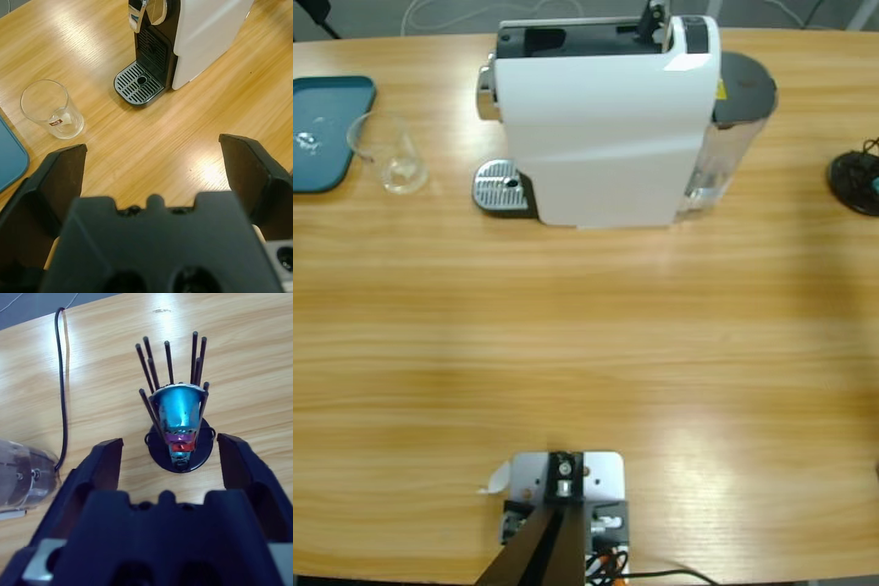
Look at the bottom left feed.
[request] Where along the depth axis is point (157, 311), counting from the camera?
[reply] 38.9 centimeters
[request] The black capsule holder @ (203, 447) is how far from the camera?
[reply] 29.0 centimeters
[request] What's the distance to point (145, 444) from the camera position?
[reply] 31.9 centimeters
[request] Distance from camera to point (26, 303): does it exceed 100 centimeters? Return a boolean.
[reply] true
